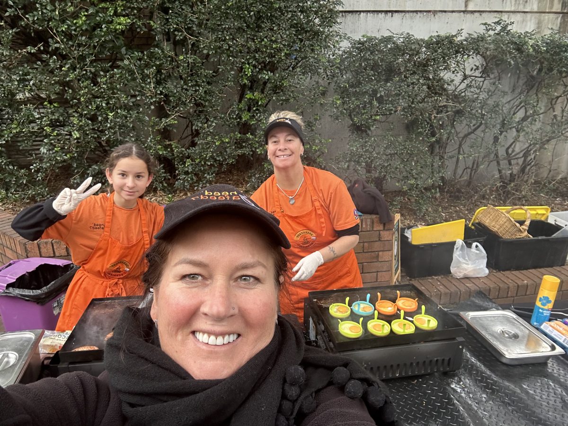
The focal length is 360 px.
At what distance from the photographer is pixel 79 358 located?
131cm

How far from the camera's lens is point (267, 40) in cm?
397

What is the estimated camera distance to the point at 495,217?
13.1 ft

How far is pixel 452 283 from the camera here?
3.70 metres

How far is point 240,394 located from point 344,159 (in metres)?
3.93

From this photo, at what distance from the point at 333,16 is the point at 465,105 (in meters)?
2.10

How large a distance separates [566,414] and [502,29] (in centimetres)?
526

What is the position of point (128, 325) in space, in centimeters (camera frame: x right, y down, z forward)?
(-47, 34, 108)

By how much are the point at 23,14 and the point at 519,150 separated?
22.4ft

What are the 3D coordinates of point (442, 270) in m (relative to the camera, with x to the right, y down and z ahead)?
(1.76, 0.63, 3.97)

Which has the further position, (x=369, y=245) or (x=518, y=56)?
(x=518, y=56)

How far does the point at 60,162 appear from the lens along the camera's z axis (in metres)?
4.09

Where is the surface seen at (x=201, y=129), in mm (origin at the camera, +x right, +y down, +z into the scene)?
(-988, -1000, 4293)

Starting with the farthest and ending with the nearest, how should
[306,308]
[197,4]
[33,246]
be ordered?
[197,4] → [33,246] → [306,308]

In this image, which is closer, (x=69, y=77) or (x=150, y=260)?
(x=150, y=260)

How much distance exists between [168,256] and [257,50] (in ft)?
12.0

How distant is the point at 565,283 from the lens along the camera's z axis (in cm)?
371

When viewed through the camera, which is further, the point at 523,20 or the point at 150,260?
the point at 523,20

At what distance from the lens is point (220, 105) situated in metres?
4.29

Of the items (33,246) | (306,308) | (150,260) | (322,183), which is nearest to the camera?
(150,260)

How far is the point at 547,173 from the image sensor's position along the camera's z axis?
602cm

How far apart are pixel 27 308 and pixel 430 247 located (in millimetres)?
3669

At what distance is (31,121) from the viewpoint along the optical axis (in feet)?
12.9
